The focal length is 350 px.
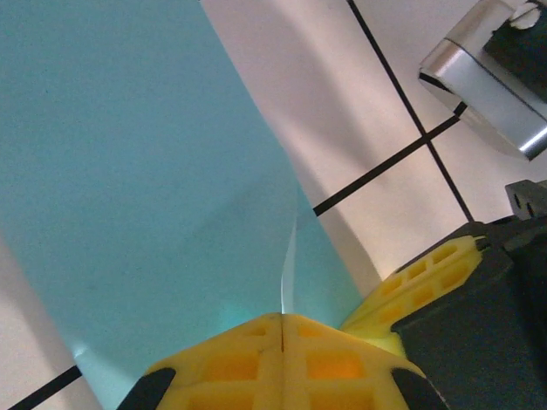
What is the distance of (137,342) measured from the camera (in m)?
0.11

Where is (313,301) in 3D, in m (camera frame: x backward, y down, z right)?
(-0.138, 0.039, 0.016)

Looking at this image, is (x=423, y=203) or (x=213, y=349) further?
(x=423, y=203)

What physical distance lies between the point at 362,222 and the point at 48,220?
119 millimetres

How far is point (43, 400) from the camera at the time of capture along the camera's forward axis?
10.3cm

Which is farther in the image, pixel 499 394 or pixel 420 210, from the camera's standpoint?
pixel 420 210

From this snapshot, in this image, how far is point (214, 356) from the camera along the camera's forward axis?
7.1 cm

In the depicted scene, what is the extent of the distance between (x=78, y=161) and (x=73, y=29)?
4.8 cm

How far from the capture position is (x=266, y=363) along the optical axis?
0.219 feet

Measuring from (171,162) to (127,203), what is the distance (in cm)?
2.1

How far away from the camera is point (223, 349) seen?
7.2 cm

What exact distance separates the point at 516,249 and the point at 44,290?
0.458 ft

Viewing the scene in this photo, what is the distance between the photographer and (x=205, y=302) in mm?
123

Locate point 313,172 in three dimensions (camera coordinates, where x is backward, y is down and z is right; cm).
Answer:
(-14.6, -1.4, 1.7)

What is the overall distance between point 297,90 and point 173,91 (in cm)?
5.2

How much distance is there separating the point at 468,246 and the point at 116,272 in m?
0.12

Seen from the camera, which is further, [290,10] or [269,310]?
[290,10]

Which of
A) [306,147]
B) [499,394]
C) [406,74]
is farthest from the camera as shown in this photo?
[406,74]

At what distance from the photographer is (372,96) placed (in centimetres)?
16.2

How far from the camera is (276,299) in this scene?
0.13m

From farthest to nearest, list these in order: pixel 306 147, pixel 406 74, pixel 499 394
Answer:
pixel 406 74, pixel 306 147, pixel 499 394

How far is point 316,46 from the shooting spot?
0.509 feet

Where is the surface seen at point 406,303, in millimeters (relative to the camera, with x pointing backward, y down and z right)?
(-115, 33, 45)
